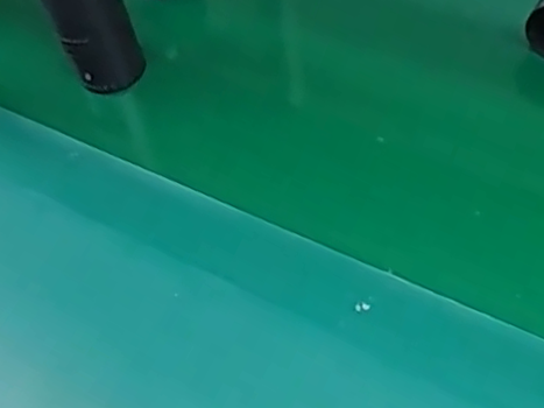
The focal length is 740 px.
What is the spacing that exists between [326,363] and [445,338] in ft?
0.23

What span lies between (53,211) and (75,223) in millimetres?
20

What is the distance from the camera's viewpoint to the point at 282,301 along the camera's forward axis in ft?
1.54

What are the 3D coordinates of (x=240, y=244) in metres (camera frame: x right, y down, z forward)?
(-0.020, 0.026, 0.494)

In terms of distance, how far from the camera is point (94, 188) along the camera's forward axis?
1.732 ft

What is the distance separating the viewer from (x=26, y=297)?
1.550 ft

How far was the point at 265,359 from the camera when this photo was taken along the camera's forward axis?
44.3cm

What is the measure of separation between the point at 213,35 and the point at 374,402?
44.0 centimetres

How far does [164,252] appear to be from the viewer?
0.50 meters

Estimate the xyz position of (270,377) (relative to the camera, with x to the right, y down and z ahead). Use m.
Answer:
(0.000, 0.101, 0.437)

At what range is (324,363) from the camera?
1.445 ft

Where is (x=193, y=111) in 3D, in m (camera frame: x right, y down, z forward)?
(-0.072, -0.088, 0.704)

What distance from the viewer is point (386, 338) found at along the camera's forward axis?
44.4cm

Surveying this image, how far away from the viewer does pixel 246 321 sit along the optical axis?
0.46m

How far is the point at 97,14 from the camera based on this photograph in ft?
1.76
